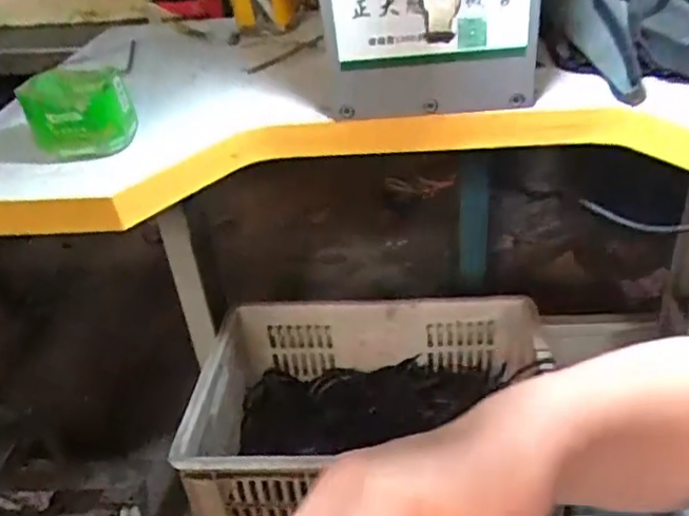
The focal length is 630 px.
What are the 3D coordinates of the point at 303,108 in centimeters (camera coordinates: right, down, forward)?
(-4.4, -15.9, 67.3)

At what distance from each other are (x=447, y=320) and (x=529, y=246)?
66.0 centimetres

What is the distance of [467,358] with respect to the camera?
1.117 metres

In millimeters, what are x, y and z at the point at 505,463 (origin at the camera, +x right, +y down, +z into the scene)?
(62, 79, 242)

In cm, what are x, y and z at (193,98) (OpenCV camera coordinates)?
(-18.9, -20.0, 79.4)

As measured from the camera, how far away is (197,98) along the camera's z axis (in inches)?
31.09

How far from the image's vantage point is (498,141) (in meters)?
0.621

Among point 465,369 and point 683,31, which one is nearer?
point 683,31

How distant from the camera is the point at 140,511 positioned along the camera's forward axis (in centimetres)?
110.6

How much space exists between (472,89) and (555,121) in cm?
9.3

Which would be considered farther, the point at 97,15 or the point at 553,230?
the point at 553,230

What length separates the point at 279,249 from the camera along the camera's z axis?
155.6cm

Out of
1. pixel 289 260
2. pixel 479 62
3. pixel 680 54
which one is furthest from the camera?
pixel 289 260

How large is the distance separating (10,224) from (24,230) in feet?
0.045

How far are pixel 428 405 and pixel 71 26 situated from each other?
1007 mm

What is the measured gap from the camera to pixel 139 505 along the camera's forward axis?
3.623ft

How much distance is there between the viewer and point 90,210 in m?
0.571

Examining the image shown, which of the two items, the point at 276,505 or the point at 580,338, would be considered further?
the point at 580,338

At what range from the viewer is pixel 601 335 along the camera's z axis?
3.470ft

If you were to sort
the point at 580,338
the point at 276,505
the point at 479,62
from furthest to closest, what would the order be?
the point at 580,338, the point at 276,505, the point at 479,62

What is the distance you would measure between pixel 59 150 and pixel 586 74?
535 millimetres

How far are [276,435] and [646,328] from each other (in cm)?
65.7

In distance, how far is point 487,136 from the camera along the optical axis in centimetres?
61.5
